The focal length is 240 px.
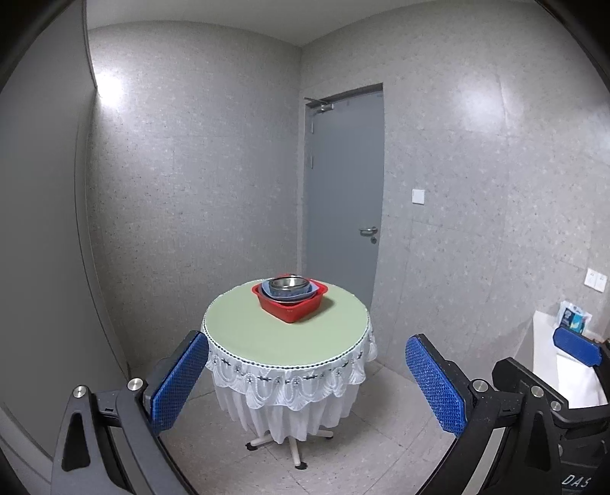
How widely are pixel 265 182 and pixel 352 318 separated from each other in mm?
1496

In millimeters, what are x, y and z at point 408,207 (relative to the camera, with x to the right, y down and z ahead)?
(682, -363, 1413)

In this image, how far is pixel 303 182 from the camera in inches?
83.97

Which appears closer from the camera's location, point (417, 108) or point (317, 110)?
point (417, 108)

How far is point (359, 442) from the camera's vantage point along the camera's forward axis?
3.196ft

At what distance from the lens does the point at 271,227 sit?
2.040 metres

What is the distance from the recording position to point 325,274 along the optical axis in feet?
7.464

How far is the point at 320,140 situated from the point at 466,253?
159.3 cm

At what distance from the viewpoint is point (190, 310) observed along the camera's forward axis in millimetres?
1752

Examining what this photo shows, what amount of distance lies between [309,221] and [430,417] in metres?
1.989

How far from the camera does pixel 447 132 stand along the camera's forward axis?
3.468ft

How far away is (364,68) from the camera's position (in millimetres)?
1377

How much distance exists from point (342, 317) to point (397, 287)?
990 millimetres

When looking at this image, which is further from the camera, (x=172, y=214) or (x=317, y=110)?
(x=317, y=110)

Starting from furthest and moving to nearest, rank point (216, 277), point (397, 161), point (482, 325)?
point (216, 277) → point (397, 161) → point (482, 325)

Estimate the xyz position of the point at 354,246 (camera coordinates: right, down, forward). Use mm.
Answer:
(410, -136, 1901)

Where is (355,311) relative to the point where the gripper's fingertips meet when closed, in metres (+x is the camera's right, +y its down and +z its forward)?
(0.174, 0.129, 0.645)

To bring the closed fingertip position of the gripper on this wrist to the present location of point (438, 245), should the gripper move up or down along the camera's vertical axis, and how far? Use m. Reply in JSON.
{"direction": "up", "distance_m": 0.145}

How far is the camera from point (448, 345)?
1.253 metres

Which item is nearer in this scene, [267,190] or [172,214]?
[172,214]

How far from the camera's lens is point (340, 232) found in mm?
2008

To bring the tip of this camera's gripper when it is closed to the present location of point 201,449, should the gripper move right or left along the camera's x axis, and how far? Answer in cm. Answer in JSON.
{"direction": "left", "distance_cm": 52.6}

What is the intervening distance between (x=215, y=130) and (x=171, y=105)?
0.406 m

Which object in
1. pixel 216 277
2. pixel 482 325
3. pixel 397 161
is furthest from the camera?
pixel 216 277

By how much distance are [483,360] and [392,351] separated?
0.743 metres

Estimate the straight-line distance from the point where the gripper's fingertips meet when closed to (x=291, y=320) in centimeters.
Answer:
59.2

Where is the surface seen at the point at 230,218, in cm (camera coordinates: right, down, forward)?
(-57.5, -34.8, 177.4)
